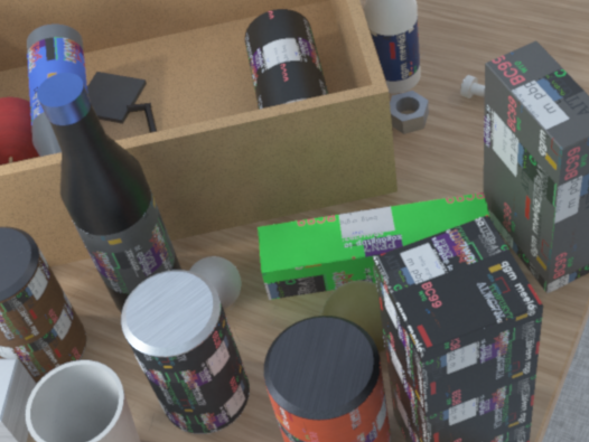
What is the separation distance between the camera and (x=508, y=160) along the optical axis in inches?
28.96

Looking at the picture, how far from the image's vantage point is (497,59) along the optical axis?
0.70 metres

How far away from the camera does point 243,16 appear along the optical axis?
100.6 centimetres

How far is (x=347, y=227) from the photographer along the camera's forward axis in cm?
79.2

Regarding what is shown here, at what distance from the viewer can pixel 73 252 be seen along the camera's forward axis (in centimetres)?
84.9

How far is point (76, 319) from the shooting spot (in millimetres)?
787

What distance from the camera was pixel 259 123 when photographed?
2.514ft

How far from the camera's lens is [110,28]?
0.99 metres

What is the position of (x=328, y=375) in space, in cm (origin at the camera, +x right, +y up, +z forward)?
(2.1, -9.6, 63.8)

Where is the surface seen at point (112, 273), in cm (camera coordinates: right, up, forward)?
(-13.5, -3.9, 76.3)

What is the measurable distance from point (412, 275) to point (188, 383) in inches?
7.62

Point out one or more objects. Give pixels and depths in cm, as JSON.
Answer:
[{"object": "nut", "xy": [408, 104], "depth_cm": 90.5}, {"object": "tile", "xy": [113, 95], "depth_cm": 96.0}, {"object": "bottle", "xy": [393, 26], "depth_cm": 86.1}, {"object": "can", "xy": [329, 398], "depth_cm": 62.8}]
